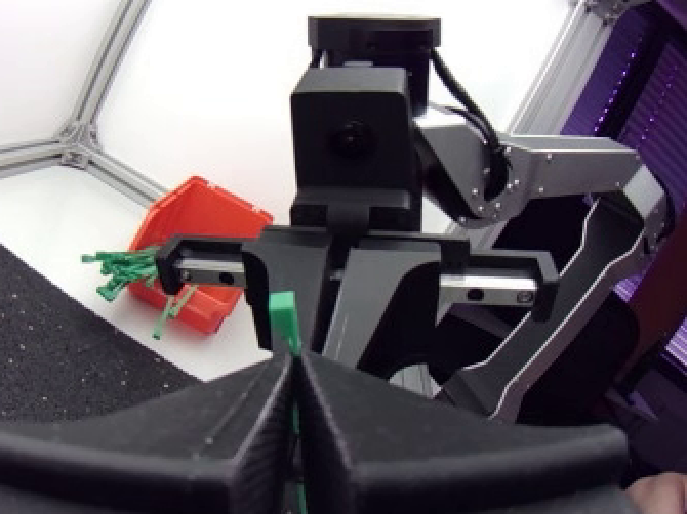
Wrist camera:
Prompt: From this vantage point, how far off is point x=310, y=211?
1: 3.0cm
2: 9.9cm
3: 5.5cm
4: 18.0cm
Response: 4

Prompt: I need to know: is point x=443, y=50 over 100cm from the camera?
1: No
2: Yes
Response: 1

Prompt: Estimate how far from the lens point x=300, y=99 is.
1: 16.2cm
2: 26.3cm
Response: 1

